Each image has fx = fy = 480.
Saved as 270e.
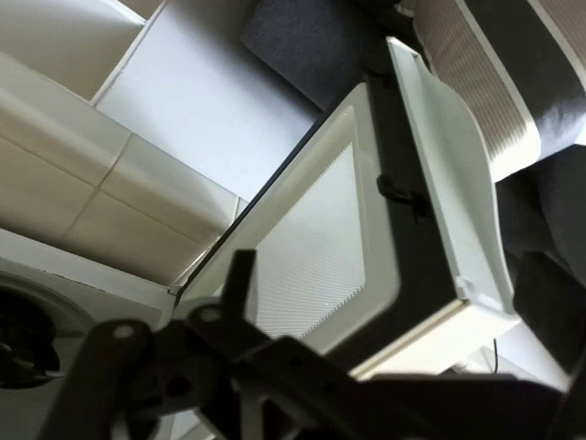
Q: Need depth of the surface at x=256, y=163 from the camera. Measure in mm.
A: 719
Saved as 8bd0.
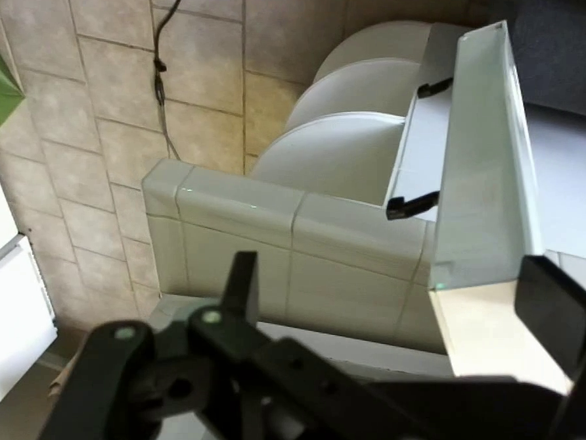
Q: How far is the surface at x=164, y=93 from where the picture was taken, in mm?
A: 1706
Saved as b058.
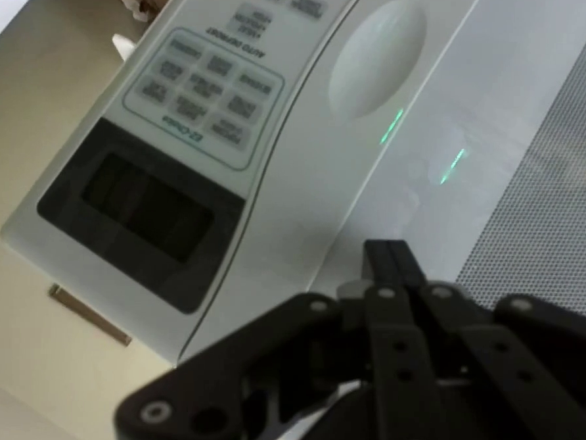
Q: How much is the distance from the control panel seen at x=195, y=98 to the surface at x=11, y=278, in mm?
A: 2294
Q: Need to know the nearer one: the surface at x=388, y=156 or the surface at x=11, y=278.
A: surface at x=388, y=156
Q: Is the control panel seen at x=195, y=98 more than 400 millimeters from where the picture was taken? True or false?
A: False.
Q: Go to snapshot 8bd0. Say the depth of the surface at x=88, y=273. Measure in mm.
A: 2512
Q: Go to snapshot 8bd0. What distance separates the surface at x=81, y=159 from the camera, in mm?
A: 2033
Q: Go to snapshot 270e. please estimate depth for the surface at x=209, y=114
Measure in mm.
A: 715
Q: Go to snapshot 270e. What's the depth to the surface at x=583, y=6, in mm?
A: 620
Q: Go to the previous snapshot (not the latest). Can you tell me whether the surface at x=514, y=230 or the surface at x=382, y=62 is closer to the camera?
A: surface at x=514, y=230
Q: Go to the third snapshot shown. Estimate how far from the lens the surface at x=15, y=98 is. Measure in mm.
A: 2166
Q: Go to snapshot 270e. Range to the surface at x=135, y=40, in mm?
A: 718
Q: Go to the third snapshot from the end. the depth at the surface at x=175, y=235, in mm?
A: 602
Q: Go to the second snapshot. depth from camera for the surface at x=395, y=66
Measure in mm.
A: 1025
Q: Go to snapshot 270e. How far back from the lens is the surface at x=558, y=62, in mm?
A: 619
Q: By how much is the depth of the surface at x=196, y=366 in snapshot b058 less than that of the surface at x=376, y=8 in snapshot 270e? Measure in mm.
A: 796
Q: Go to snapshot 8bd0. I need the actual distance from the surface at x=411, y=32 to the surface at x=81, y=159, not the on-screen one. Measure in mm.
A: 1475
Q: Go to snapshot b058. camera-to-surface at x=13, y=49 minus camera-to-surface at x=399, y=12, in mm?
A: 1973
